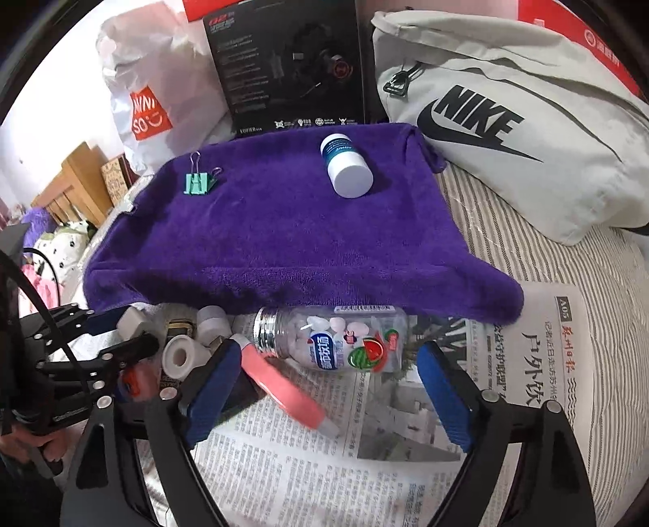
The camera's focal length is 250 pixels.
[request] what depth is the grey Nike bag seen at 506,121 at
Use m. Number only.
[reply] 0.146
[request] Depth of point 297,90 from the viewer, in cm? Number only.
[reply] 27.1
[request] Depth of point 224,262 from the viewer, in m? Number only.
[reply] 0.192
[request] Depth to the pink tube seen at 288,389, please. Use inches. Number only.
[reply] 4.9
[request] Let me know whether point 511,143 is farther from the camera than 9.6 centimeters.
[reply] yes
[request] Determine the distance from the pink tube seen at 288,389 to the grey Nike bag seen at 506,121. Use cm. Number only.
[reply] 26.7
